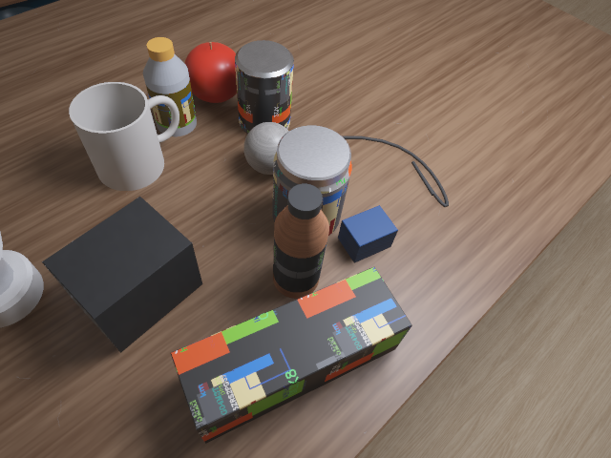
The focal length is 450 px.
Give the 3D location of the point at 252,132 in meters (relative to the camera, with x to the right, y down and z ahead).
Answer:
(-0.066, -0.120, 0.560)

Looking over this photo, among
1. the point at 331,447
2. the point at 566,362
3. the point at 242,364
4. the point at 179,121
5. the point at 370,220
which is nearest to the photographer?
the point at 242,364

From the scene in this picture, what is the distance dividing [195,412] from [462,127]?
1.785 ft

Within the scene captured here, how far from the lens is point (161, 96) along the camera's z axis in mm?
544

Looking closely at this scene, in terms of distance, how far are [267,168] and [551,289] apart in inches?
42.39

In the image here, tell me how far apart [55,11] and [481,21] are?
760 mm

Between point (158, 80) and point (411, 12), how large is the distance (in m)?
0.53

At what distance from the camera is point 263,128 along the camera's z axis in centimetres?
55.4

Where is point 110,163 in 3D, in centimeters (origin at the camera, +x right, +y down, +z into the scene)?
(-22.8, -7.6, 52.5)

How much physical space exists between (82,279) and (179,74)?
287 mm

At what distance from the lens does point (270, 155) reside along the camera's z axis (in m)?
0.55

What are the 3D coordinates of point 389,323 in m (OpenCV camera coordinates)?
(0.079, 0.088, 0.419)

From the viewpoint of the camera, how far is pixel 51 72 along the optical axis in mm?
682

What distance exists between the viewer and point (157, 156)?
0.56 m

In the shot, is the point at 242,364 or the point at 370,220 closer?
the point at 242,364

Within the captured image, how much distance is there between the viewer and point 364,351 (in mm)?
414

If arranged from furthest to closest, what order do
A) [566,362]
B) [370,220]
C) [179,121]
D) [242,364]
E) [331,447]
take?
[566,362] > [179,121] > [370,220] > [331,447] > [242,364]

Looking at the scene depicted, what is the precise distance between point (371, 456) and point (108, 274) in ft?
2.75

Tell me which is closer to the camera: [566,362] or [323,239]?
[323,239]

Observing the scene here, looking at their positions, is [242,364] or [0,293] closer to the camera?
[242,364]

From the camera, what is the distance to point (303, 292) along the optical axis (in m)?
0.49

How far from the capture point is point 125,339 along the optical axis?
1.458ft

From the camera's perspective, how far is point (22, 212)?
0.54 m
